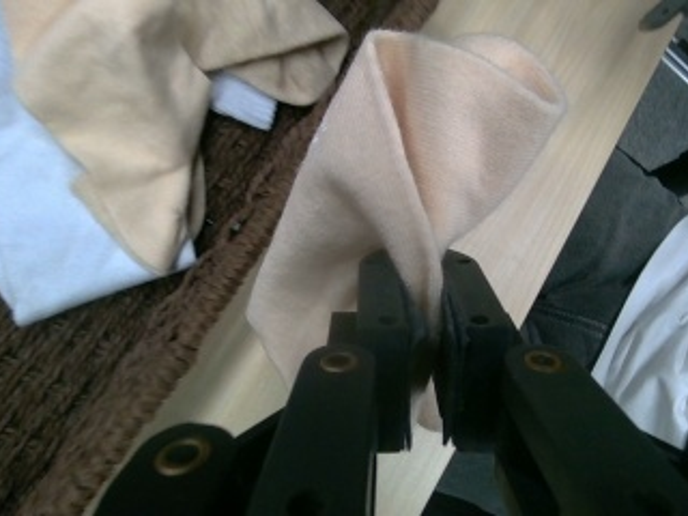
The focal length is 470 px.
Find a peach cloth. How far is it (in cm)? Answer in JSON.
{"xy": [420, 183], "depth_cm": 9.1}
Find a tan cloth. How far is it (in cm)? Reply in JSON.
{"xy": [149, 119], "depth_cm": 20.4}
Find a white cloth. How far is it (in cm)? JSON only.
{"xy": [33, 216], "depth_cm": 20.3}
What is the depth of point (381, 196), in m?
0.087
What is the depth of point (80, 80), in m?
0.193
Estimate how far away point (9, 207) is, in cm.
20.2
